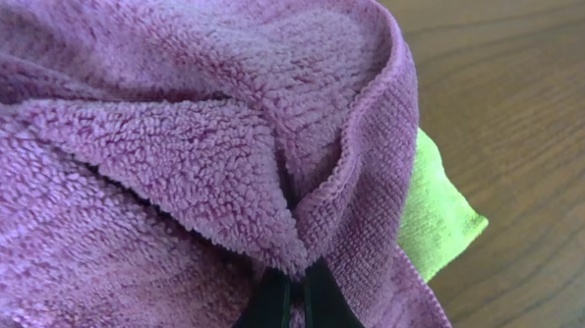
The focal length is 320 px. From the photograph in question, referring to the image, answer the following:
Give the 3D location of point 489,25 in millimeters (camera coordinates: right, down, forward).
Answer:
(155, -109, 248)

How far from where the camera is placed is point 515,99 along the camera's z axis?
0.216m

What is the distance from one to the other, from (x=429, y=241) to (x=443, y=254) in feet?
0.035

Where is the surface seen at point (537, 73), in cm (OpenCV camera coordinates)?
(17.5, -6.5, 22.6)

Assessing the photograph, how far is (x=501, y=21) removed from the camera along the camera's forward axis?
0.817 ft

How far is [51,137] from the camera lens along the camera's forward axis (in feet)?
0.303

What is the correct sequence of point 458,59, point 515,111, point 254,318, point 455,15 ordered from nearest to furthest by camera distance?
point 254,318 < point 515,111 < point 458,59 < point 455,15

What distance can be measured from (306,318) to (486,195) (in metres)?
0.167

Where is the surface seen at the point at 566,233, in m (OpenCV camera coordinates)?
(0.153, 0.039, 0.176)

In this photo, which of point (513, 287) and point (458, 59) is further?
point (458, 59)

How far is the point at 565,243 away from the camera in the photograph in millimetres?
174

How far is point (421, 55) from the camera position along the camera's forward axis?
23.4 cm

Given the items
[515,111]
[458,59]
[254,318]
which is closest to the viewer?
[254,318]

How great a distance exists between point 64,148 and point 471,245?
0.624 feet

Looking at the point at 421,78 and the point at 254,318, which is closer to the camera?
the point at 254,318

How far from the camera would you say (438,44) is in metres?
0.239

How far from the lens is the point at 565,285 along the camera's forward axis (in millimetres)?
165

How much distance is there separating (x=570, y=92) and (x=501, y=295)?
6.08 inches

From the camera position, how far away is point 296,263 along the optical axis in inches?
3.30

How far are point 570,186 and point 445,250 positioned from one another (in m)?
0.093

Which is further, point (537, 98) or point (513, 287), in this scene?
point (537, 98)

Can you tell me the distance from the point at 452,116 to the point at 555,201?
0.076m

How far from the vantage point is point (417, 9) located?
256 millimetres
